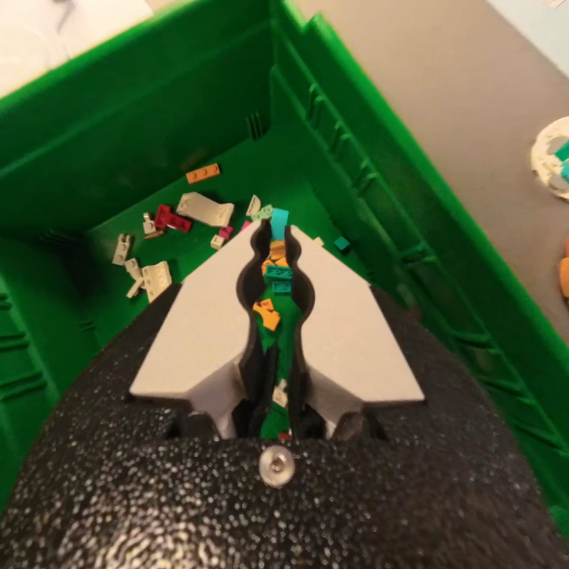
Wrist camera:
(1) How far away from the viewer does the green bin located at (x=149, y=75) sit? Use cm. Format: JSON
Solution: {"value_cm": 13.1}
(2) What's farther from the viewpoint: the spot at pixel (x=531, y=166) or the spot at pixel (x=253, y=257)? Format: JSON
Solution: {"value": "spot at pixel (x=531, y=166)"}
(3) depth from camera for the spot at pixel (x=176, y=419)
Use cm. Format: JSON
Solution: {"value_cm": 6.2}
(4) What depth does the camera see the spot at pixel (x=476, y=121) at? Use cm. Format: JSON
Solution: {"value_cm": 21.7}
